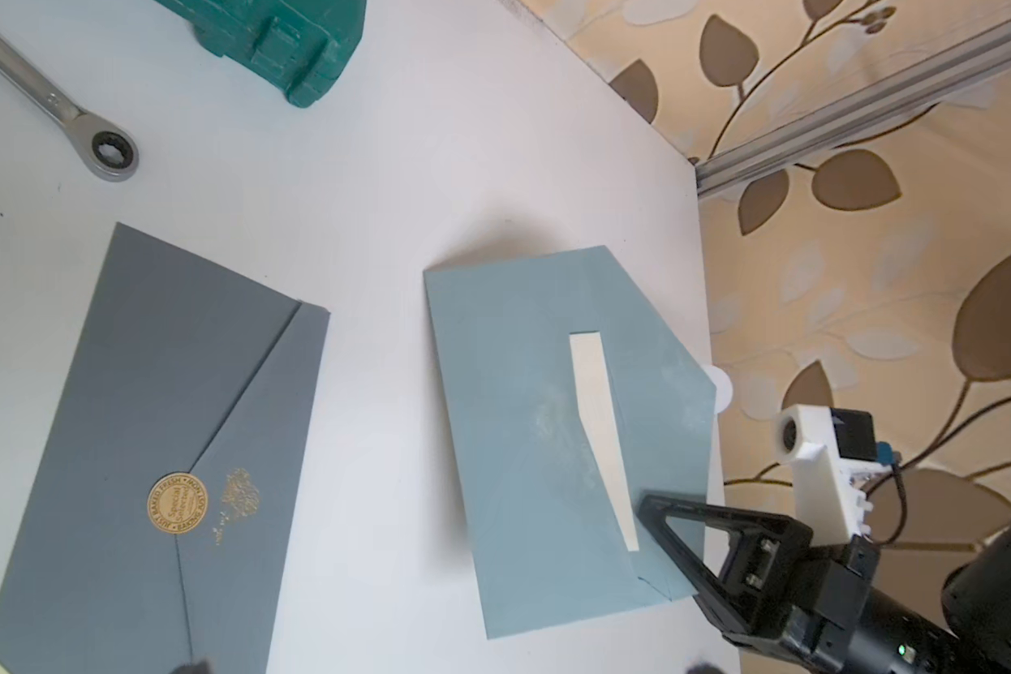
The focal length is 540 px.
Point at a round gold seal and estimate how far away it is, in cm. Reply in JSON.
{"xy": [178, 501], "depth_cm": 24.6}
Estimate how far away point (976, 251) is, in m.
0.566
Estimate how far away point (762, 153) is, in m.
0.717
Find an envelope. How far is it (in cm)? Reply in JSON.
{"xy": [188, 390], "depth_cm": 25.7}
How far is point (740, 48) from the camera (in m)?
0.588
